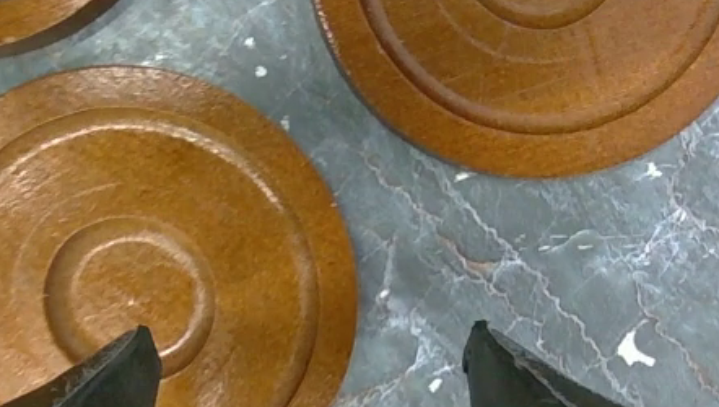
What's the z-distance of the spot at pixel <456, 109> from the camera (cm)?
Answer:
16.7
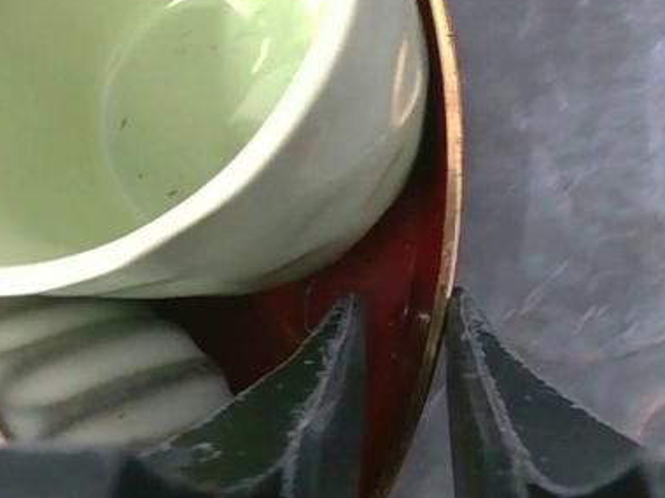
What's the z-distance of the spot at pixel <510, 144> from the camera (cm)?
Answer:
16.7
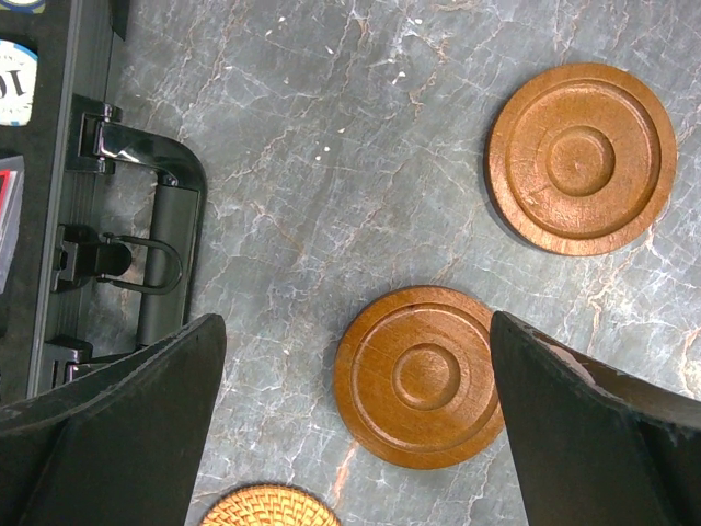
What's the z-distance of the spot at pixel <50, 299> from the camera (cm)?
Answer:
23.2
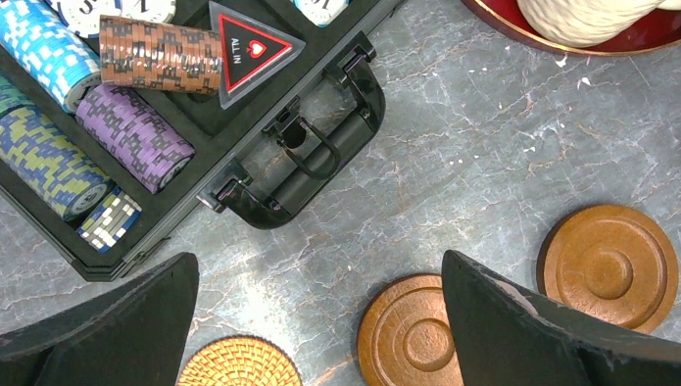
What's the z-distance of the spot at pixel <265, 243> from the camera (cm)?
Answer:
32.4
